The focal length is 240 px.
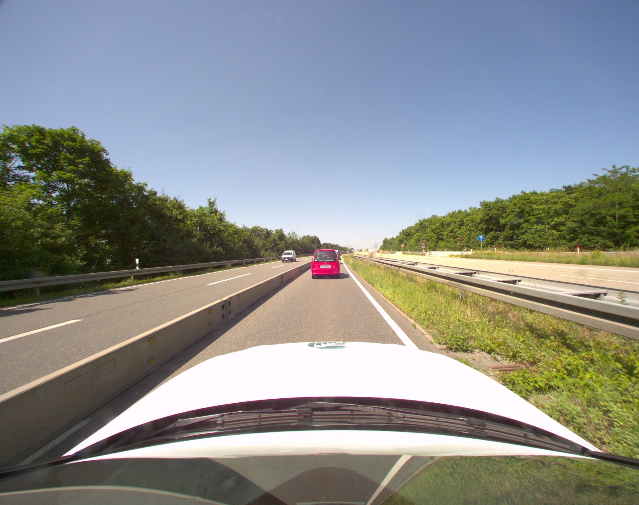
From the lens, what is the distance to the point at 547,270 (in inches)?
416

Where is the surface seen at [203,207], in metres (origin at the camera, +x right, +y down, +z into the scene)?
(-12.75, -4.59, 25.27)

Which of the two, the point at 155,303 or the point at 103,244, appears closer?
the point at 155,303

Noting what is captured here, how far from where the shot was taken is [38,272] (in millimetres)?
9953

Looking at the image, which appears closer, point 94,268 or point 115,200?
point 94,268

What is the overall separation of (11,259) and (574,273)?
72.4ft

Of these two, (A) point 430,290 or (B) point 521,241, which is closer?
(A) point 430,290

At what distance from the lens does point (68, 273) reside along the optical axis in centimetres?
1099

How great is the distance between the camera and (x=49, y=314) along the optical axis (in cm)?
629

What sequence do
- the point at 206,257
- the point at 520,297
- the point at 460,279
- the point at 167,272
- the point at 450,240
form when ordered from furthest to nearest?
the point at 450,240 > the point at 206,257 > the point at 167,272 > the point at 460,279 > the point at 520,297

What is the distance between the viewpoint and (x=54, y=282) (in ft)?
29.3

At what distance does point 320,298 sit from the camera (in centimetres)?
776

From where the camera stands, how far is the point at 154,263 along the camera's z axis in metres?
17.1

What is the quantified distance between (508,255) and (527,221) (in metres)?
25.7

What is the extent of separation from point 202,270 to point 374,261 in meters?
16.7

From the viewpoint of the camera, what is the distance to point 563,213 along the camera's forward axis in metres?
34.0

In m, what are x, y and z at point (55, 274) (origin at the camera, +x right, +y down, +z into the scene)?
(-12.18, 1.04, 10.83)

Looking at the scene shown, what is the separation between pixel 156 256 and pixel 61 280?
870cm

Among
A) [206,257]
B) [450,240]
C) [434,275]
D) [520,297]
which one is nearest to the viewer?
[520,297]

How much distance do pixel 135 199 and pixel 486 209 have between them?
5052cm

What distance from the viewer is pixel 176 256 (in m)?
18.3

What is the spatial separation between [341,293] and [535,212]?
1707 inches

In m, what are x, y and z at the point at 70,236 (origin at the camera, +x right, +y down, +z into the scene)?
(-12.52, -0.73, 11.81)
